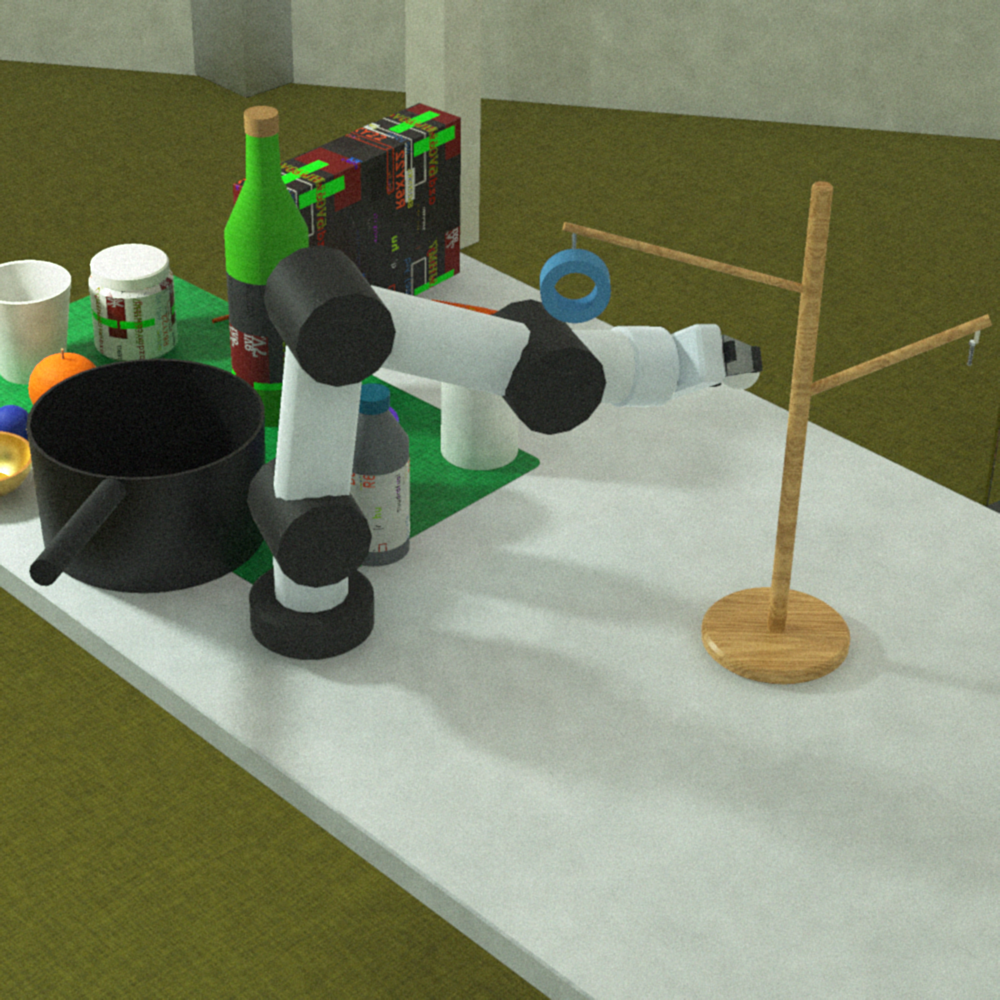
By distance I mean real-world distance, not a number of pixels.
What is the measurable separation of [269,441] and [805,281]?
0.63 metres

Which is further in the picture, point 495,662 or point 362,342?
point 495,662

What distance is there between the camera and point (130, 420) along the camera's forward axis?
1982 mm

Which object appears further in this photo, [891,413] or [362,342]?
[891,413]

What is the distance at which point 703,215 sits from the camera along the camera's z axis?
4553mm

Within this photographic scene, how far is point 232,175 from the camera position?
4677 mm

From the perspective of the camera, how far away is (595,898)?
1557 mm

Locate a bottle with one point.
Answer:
[382, 476]

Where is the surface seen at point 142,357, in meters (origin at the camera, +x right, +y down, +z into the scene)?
(-0.351, -0.140, 2.176)

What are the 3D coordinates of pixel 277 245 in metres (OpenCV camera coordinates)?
(-0.200, -0.228, 1.986)

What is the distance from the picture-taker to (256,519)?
5.800 ft

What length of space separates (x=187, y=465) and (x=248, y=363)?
0.381 feet

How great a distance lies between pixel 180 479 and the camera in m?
1.80

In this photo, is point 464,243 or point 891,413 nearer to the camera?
point 891,413

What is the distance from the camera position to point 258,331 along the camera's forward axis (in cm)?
203.1

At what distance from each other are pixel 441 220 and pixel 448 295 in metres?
0.08

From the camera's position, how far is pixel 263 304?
2015 mm

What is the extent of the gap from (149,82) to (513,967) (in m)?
3.87
